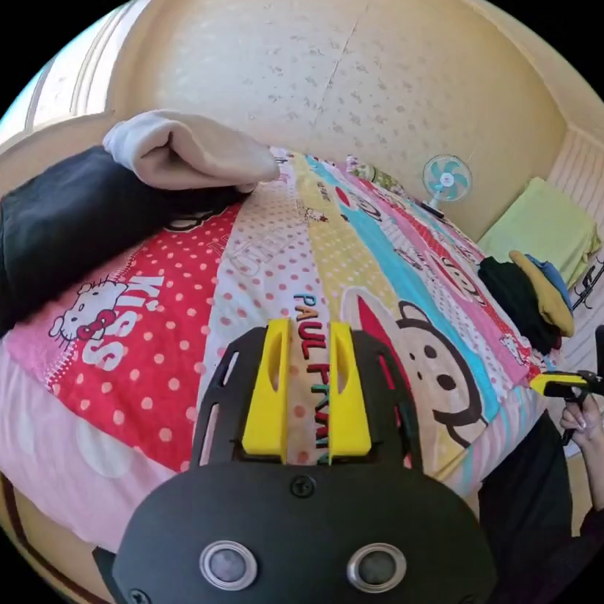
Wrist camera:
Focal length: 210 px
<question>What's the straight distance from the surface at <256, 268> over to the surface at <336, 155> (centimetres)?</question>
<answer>176.5 centimetres</answer>
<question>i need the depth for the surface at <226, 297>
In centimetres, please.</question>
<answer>21.9 centimetres</answer>
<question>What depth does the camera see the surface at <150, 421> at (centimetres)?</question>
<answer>10.6 centimetres</answer>
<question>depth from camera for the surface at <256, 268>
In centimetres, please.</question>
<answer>27.1 centimetres</answer>
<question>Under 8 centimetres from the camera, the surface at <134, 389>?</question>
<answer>no</answer>
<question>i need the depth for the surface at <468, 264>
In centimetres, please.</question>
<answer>78.5 centimetres</answer>
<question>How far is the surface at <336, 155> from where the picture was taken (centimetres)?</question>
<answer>151.5 centimetres</answer>
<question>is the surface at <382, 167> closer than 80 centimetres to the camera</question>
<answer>no</answer>
